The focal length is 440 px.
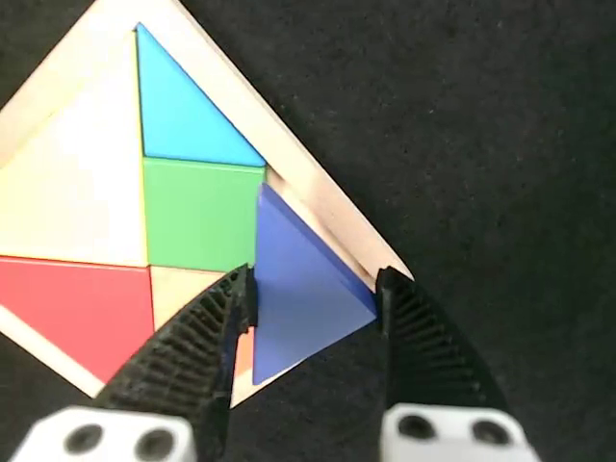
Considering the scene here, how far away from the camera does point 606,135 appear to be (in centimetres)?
13.6

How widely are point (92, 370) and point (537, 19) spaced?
0.189m

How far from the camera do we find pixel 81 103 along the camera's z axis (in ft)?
0.420

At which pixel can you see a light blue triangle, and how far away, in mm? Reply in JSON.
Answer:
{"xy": [178, 107], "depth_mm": 128}

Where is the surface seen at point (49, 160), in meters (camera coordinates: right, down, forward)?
(-0.078, -0.020, 0.135)

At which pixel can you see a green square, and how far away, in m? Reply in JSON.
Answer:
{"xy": [197, 213], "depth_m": 0.141}

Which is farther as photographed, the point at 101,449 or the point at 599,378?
the point at 599,378

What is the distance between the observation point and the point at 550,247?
0.494ft

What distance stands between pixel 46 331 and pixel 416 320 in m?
0.133

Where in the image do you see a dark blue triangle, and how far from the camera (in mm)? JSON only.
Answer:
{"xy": [299, 279], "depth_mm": 131}

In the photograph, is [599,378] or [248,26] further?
[599,378]

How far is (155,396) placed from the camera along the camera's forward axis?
0.277 feet

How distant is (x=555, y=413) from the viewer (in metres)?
0.180

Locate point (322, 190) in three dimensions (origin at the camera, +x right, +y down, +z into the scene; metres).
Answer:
(0.007, -0.011, 0.139)

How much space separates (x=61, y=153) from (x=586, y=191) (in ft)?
0.547

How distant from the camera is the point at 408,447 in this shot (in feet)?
0.239

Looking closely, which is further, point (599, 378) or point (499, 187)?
point (599, 378)

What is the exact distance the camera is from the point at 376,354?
0.548 ft

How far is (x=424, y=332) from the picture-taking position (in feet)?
0.334

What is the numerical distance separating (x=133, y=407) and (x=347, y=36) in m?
0.107
